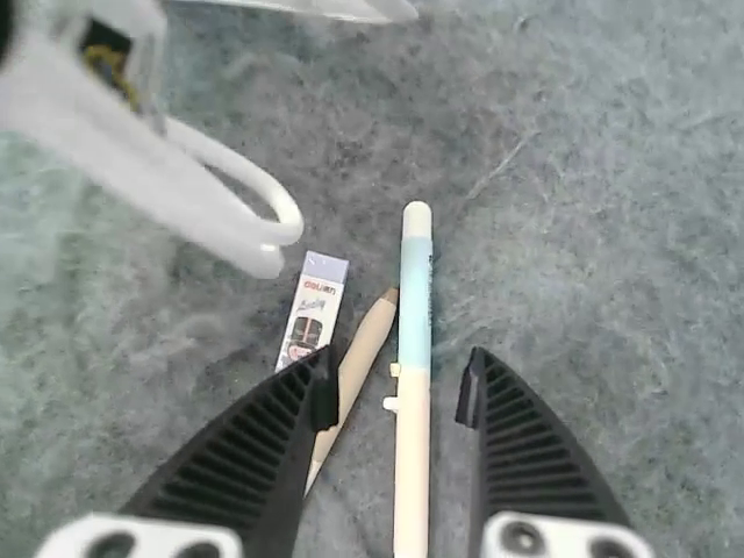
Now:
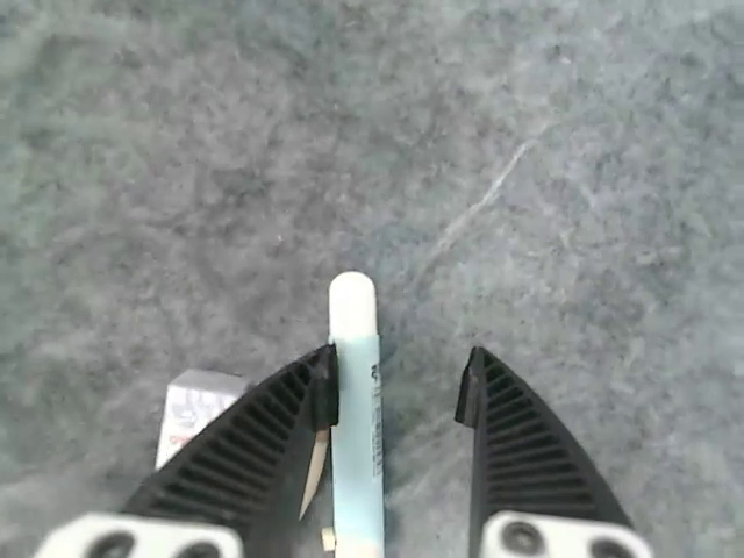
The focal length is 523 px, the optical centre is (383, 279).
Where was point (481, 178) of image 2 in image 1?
[496, 159]
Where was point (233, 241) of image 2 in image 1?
[345, 182]
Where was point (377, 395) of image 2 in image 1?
[430, 275]
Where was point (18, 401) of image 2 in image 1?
[197, 271]
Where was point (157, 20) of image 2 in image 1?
[313, 61]
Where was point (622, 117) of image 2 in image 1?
[579, 132]
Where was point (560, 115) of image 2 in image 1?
[542, 129]
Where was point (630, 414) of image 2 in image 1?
[589, 307]
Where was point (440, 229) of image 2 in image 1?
[470, 185]
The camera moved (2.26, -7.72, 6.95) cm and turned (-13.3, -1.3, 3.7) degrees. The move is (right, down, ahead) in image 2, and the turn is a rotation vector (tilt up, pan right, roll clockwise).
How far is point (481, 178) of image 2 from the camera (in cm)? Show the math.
In image 1: (496, 159)
Lens distortion: small
Corrected for the turn = (496, 159) rotated by (13.3, 1.3, -3.7) degrees = (506, 12)
Shift in y = 12 − 178 = -166 px
Pixels from centre = 12 − 279 = -267 px
Depth = (focal length × move down − pixels from centre × move ahead) / shift = (523 × (-7.72) − (-267) × 6.95) / (-166) = (-4037.56 − (-1855.65)) / (-166) = -2181.91 / (-166) = 13.1 cm
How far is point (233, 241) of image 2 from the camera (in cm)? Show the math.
In image 1: (345, 182)
Lens distortion: small
Corrected for the turn = (345, 182) rotated by (13.3, 1.3, -3.7) degrees = (344, 51)
Shift in y = 51 − 241 = -190 px
Pixels from centre = 51 − 279 = -228 px
Depth = (focal length × move down − pixels from centre × move ahead) / shift = (523 × (-7.72) − (-228) × 6.95) / (-190) = (-4037.56 − (-1584.6)) / (-190) = -2452.96 / (-190) = 12.9 cm
